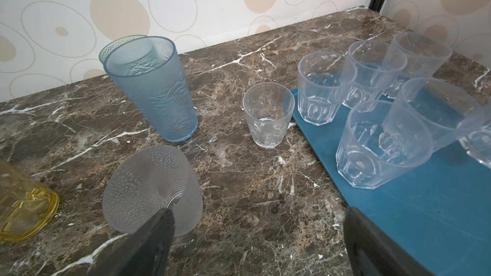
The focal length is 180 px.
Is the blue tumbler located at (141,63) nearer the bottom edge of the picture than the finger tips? no
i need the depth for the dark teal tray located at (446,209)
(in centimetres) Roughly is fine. roughly 23 cm
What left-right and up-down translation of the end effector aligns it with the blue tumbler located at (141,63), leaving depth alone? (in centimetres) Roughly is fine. left 16 cm, up 3 cm
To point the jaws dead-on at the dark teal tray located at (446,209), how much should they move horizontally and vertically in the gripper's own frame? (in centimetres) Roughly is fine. right 24 cm, down 12 cm
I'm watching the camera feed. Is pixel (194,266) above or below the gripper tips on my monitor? below
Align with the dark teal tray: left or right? right
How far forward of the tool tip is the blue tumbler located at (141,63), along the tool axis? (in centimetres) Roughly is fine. roughly 20 cm
